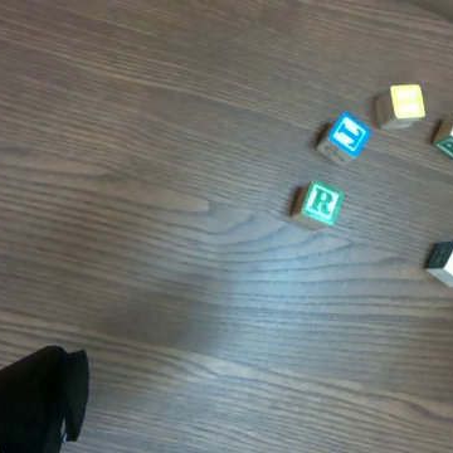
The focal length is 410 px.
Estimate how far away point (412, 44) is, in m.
0.407
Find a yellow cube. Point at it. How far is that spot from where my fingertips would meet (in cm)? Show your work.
Where the fingertips would meet: pixel (264, 372), depth ≈ 9.5 cm
Yellow cube: pixel (400, 102), depth ≈ 36.0 cm
Forward = object depth − fingertip depth = 36.0 − 9.5 = 26.5 cm
Right of the fingertips ≈ 11.8 cm
Down from the fingertips ≈ -14.4 cm
Distance = √(forward² + right² + down²) = √(26.5² + 11.8² + (-14.4)²) = 32.4 cm
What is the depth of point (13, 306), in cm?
30.4
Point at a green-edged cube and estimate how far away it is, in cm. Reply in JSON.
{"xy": [320, 200], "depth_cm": 33.3}
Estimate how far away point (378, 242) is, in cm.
37.4
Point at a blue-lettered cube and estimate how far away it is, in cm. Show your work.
Location: (345, 140)
Opposite edges: (331, 158), (359, 121)
Apparent span = √((359 − 331)² + (158 − 121)²) = 46 px
True span ≈ 3.9 cm
Depth = focal length × true span / apparent span = 410 × 3.9 / 46 = 34.8 cm
